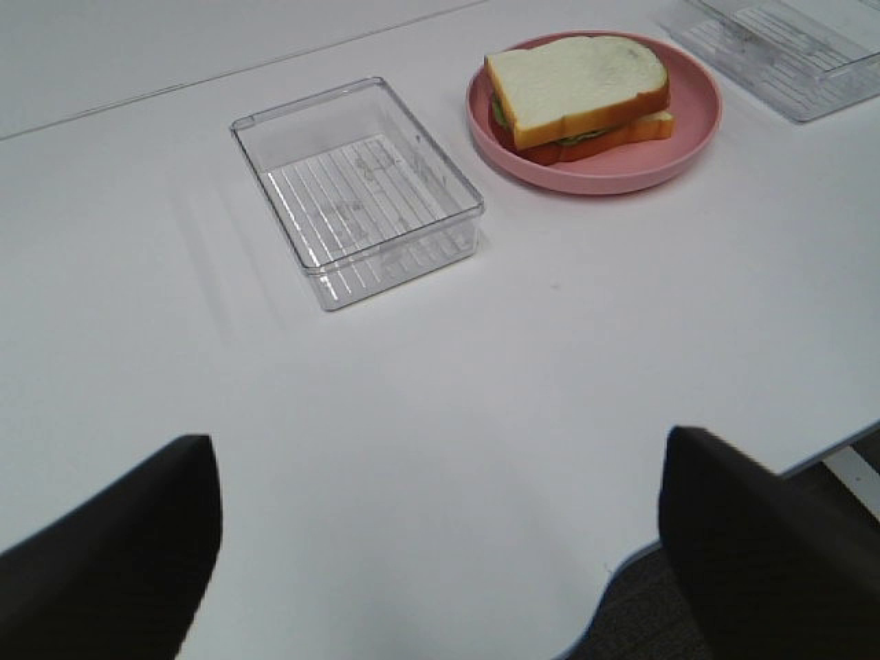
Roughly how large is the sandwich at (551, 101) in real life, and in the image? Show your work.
Real size: about 14.2 cm
Edge pixels: (489, 116), (666, 76)
Size in pixels = sqrt((666 - 489)^2 + (116 - 76)^2) = 181 px
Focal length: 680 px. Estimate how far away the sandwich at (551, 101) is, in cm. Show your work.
Depth = focal length * real size / size in pixels = 680 * 14.2 / 181 = 53.3 cm
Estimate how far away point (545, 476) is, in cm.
38.4
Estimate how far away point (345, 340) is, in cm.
45.5
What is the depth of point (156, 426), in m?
0.419
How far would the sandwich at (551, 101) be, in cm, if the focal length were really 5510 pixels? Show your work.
Depth = focal length * real size / size in pixels = 5510 * 14.2 / 181 = 432.3 cm
